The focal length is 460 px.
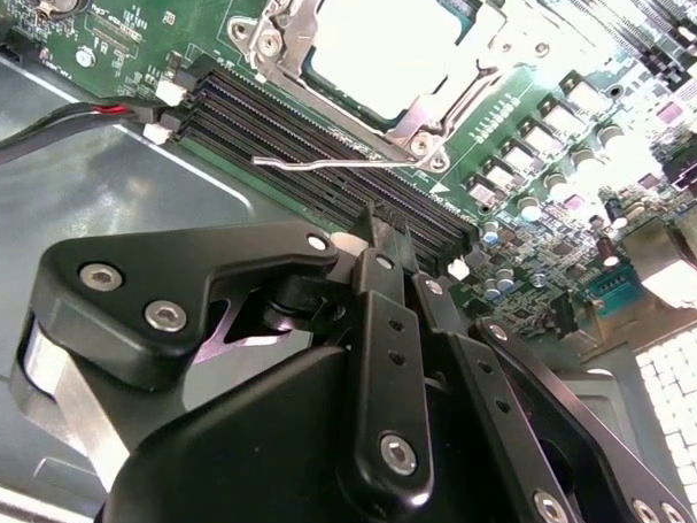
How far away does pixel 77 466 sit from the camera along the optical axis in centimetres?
11.3

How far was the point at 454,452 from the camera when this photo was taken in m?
0.079

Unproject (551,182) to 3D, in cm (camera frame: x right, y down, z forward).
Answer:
(8.3, -3.2, 18.7)

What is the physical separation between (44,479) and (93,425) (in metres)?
0.060

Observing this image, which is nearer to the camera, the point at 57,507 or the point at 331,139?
the point at 57,507

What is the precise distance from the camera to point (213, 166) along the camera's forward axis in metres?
0.211

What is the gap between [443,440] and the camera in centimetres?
8.1

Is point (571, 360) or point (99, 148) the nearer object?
point (99, 148)

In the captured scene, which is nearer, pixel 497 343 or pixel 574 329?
pixel 497 343

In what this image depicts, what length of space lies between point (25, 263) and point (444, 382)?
0.443ft

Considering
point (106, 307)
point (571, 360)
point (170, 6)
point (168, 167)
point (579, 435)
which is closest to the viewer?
point (106, 307)

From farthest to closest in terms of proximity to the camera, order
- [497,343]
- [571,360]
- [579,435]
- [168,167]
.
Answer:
[571,360]
[168,167]
[497,343]
[579,435]

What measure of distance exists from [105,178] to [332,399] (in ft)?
0.491

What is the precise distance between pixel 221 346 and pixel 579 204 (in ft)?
0.542

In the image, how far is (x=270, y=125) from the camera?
0.627 ft

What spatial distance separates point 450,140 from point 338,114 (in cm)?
4.7

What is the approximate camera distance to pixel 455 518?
0.067 m

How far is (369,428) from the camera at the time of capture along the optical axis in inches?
2.61

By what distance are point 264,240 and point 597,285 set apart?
0.608 ft

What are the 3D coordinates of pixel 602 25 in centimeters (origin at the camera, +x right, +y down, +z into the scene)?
(8.4, -7.8, 15.0)

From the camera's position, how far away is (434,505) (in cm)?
6.7

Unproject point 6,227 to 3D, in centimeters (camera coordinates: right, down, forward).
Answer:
(-11.3, -1.1, 14.6)

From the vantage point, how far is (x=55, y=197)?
16.2cm
